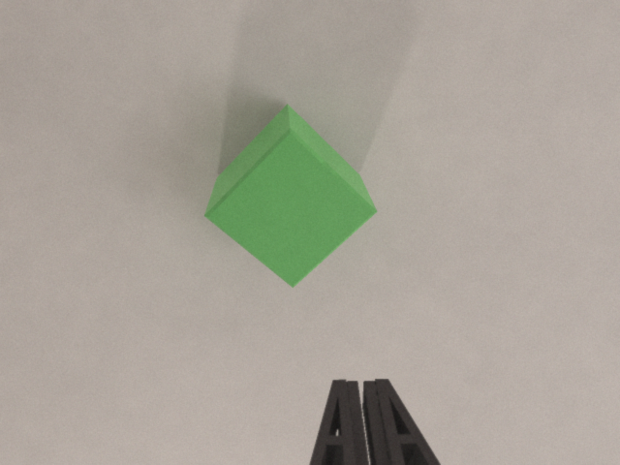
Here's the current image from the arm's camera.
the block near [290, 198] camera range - 18.9 cm
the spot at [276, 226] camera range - 19.4 cm
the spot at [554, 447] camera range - 32.8 cm
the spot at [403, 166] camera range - 23.8 cm
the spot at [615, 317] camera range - 28.5 cm
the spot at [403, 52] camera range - 21.5 cm
